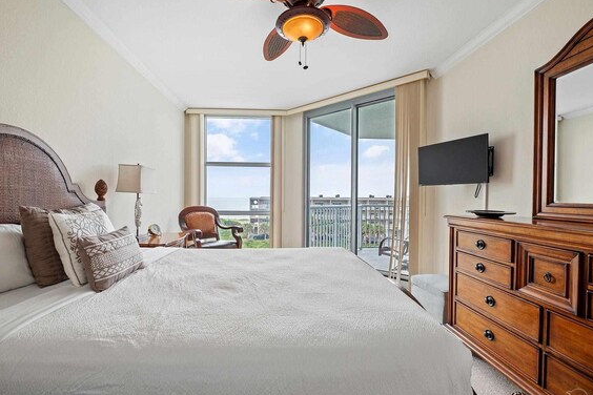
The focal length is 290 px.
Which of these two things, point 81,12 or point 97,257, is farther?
point 81,12

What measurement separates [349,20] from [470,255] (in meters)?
1.77

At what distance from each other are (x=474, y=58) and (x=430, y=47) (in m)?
0.41

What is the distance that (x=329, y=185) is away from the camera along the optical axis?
4526 mm

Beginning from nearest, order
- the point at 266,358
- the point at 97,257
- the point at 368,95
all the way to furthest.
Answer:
the point at 266,358, the point at 97,257, the point at 368,95

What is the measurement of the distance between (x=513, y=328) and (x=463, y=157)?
4.70 ft

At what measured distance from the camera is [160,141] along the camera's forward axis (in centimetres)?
373

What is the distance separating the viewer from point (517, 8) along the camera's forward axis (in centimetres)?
220

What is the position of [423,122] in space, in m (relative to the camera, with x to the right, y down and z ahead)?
(1.45, -0.86, 3.35)

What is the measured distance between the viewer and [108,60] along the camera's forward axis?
2.53 m

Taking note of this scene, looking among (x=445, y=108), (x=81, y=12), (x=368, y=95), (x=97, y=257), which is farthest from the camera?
(x=368, y=95)

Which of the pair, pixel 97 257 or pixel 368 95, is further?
pixel 368 95

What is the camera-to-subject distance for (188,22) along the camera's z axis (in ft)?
7.54

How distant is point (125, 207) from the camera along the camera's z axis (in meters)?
2.88

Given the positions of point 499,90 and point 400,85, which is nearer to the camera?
point 499,90

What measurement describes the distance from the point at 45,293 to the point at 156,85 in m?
3.01

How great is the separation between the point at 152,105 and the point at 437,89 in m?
3.36

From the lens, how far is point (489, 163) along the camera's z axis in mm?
2479

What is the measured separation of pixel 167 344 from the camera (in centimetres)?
81

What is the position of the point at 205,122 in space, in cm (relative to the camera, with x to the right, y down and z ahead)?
(-155, -127, 479)

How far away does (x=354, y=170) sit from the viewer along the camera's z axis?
4130 mm

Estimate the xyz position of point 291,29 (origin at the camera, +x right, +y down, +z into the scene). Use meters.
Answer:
(-0.03, -1.03, 1.76)

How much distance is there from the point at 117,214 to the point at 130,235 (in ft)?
4.50
